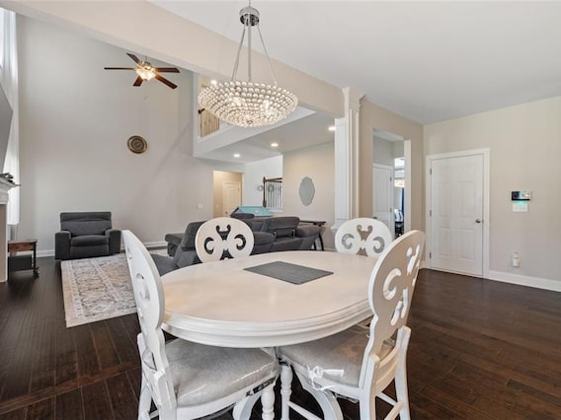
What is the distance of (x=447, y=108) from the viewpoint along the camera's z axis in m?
4.04

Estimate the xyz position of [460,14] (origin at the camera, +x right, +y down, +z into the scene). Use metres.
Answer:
(1.34, -1.46, 2.05)

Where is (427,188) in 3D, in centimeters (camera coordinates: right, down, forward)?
(256, -37, 481)

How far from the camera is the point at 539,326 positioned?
2.54 m

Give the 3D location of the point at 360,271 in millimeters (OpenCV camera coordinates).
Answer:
(486, 372, 1671)

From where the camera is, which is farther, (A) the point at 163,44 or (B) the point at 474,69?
(B) the point at 474,69

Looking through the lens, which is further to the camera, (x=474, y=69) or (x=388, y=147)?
(x=388, y=147)

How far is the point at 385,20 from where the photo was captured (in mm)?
2129

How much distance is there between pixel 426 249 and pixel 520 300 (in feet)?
5.54

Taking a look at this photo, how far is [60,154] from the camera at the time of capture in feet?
19.6

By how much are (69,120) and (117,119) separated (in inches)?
35.7

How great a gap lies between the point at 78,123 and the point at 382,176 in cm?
673

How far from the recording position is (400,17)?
2.09 metres

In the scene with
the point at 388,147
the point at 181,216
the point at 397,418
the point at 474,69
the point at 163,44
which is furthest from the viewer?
the point at 181,216

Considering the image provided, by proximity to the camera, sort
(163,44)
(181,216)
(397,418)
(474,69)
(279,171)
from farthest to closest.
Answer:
(279,171)
(181,216)
(474,69)
(163,44)
(397,418)

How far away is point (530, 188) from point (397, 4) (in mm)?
3408

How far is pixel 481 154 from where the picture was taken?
4.22 metres

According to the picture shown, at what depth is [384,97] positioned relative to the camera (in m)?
3.64

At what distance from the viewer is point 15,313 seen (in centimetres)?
279

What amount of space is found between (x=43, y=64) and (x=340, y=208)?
267 inches

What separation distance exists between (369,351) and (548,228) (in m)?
4.19

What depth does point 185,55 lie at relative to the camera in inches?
84.9

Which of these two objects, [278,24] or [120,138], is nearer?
[278,24]
